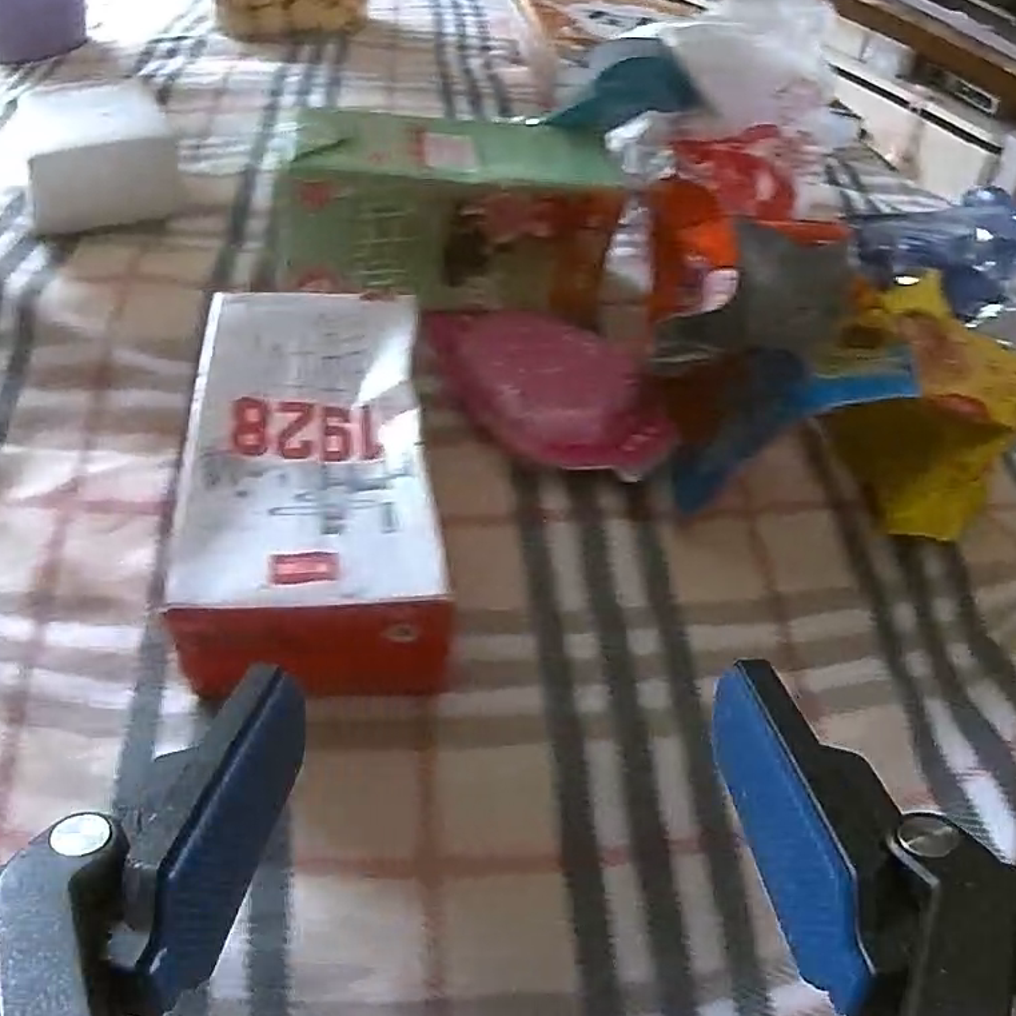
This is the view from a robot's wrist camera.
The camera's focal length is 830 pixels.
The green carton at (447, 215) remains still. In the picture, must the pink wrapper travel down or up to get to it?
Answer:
up
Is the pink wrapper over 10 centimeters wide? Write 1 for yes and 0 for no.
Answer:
0
